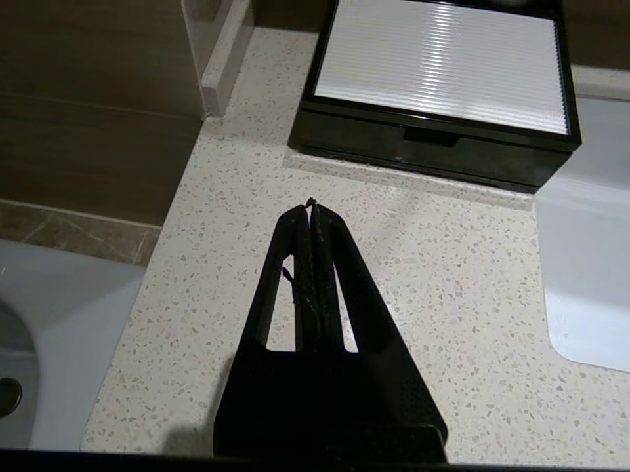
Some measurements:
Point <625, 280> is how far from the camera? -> roughly 50.7 cm
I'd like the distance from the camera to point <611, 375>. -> roughly 32.5 cm
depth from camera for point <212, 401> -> roughly 29.8 cm
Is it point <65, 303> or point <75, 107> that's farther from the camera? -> point <65, 303>
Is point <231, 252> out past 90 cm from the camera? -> no
